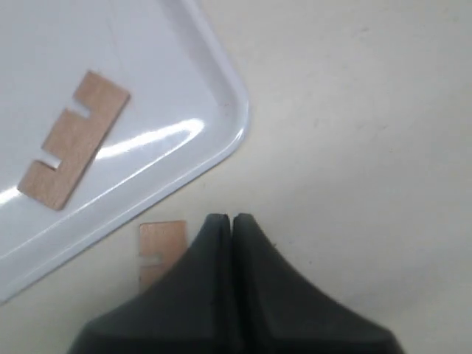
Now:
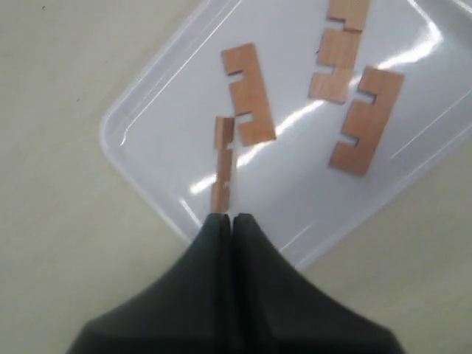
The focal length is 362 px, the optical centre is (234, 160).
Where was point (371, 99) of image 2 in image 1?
[86, 113]
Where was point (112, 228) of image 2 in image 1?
out of view
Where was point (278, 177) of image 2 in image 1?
out of view
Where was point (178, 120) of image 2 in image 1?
out of view
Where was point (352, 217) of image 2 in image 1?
[36, 264]
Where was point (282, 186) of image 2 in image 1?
out of view
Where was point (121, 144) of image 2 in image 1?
out of view
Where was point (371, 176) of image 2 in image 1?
[71, 211]
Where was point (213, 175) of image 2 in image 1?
out of view
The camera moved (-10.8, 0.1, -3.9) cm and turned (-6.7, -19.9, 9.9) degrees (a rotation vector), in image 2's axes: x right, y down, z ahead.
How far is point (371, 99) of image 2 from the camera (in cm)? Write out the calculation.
Match in image 1: (86, 113)
Lens distortion: small
Corrected for the turn = (86, 113) rotated by (6.7, 19.9, -9.9) degrees = (209, 89)
Shift in x = 209 - 371 = -162 px
Pixels from centre = 209 - 234 = -25 px
Depth = (focal length · move right - pixels from centre · move ahead) / shift = (362 · (-10.8) - (-25) · (-3.9)) / (-162) = (-3909.6 - 97.5) / (-162) = -4007.1 / (-162) = 24.7 cm
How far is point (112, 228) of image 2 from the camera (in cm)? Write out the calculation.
Match in image 1: out of view, so can't triangulate
Depth by eye ≈ 31.5 cm
